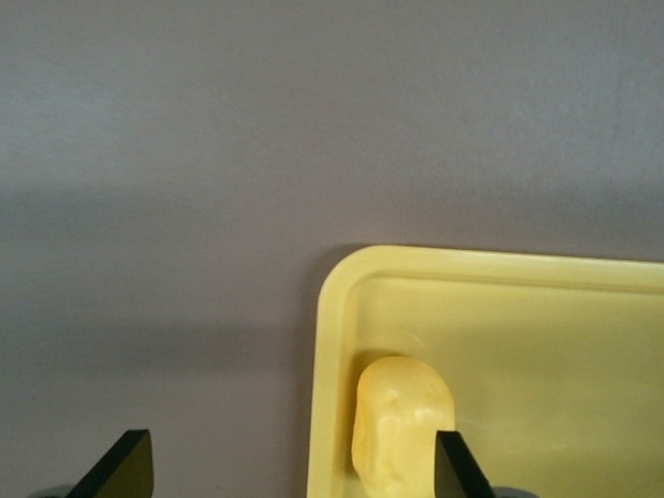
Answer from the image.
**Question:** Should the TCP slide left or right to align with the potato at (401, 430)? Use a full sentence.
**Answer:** For alignment with the potato at (401, 430), the direction of travel is right.

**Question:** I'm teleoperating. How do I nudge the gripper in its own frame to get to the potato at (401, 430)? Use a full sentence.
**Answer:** It's 2.1 inches right, 1.1 inches down and 3.8 inches forward in the gripper's frame.

